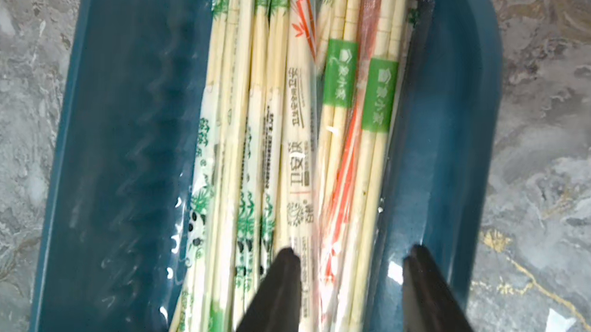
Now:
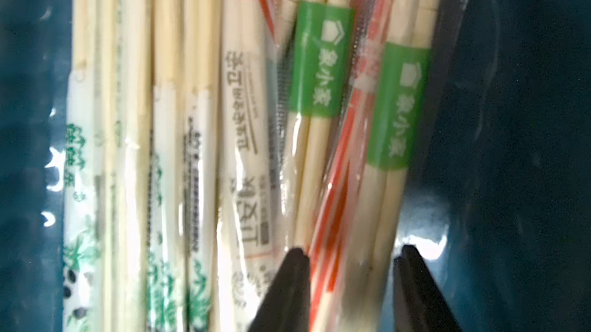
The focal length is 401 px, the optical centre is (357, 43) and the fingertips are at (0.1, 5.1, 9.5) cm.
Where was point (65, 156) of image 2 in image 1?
[197, 138]
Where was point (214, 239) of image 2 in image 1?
[278, 181]
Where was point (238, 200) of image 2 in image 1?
[292, 156]
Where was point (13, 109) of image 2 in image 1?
[172, 109]
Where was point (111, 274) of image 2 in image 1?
[218, 208]
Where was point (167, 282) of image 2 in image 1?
[249, 210]
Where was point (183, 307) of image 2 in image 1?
[258, 227]
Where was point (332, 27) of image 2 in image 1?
[345, 53]
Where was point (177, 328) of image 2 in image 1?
[256, 238]
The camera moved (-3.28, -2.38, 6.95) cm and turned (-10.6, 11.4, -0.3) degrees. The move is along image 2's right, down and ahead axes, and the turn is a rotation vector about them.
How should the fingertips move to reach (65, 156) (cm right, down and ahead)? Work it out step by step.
Match in image 1: (197, 138)
Lens distortion: small
Without the rotation = (197, 138) rotated by (10.6, -11.4, 0.3) degrees = (101, 67)
Disparity in y = 67 - 156 = -89 px
Pixels from centre = 67 - 43 = 24 px
Depth = (focal length * move down - pixels from centre * move ahead) / disparity = (401 * (-2.38) - 24 * 6.95) / (-89) = (-954.38 - 166.8) / (-89) = -1121.18 / (-89) = 12.6 cm
Right of the camera ≈ -9.2 cm
Down from the camera ≈ 3.3 cm
Offset = (right, down, depth) - fingertips = (-9.2, 3.3, 12.6) - (0.1, 5.1, 9.5) = (-9.3, -1.8, 3.1) cm
If I closed now, would that point be between the fingertips? no
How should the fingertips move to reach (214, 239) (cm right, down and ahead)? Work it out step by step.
Match in image 1: (278, 181)
Lens distortion: small
Without the rotation = (278, 181) rotated by (10.6, -11.4, 0.3) degrees = (196, 107)
Disparity in y = 107 - 239 = -132 px
Pixels from centre = 107 - 43 = 64 px
Depth = (focal length * move down - pixels from centre * move ahead) / disparity = (401 * (-2.38) - 64 * 6.95) / (-132) = (-954.38 - 444.8) / (-132) = -1399.18 / (-132) = 10.6 cm
Right of the camera ≈ -3.8 cm
Down from the camera ≈ 4.8 cm
Offset = (right, down, depth) - fingertips = (-3.8, 4.8, 10.6) - (0.1, 5.1, 9.5) = (-3.9, -0.3, 1.1) cm
If I closed now, would that point be between the fingertips? maybe
